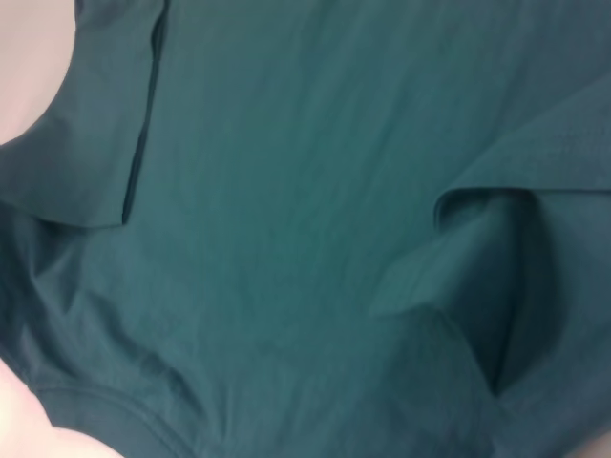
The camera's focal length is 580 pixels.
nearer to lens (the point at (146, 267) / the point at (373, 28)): The point at (373, 28)
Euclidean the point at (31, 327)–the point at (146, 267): 109 millimetres
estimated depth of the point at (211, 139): 362 millimetres
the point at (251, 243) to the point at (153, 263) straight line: 78 millimetres
